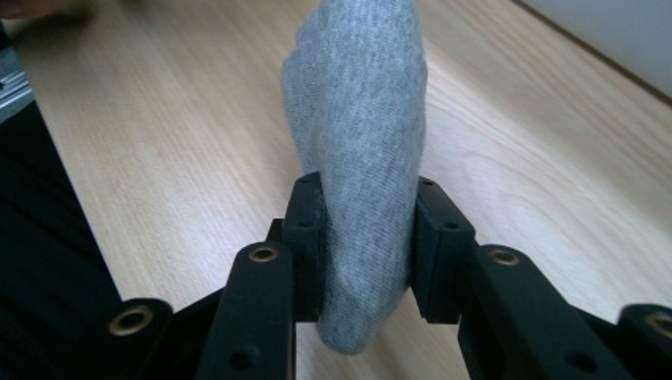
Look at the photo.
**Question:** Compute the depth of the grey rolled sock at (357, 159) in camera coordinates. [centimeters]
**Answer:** 7.8 centimeters.

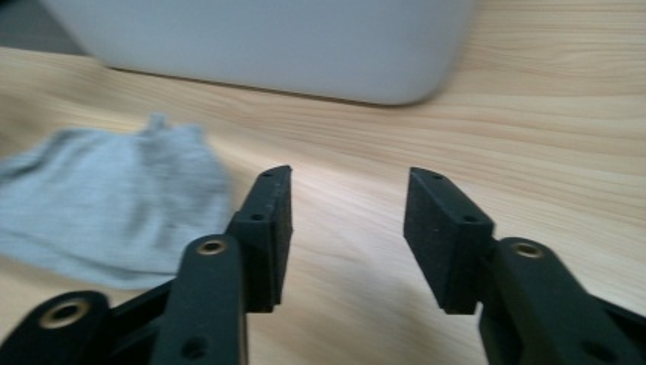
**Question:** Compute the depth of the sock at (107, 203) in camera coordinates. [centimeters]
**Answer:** 16.6 centimeters.

